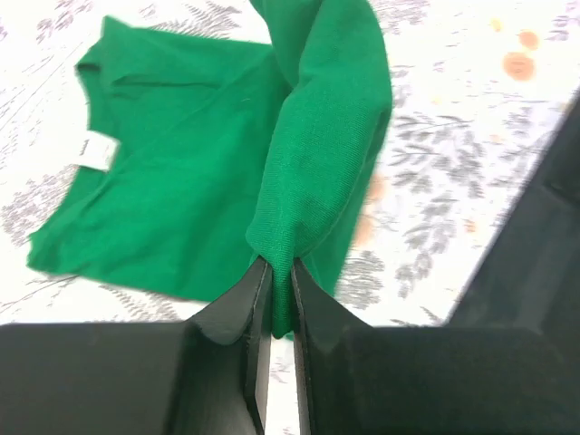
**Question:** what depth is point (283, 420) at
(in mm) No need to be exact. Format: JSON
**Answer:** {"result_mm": 255}

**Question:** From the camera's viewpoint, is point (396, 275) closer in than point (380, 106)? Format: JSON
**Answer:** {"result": false}

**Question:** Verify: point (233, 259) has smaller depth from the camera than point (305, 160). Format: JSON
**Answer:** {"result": false}

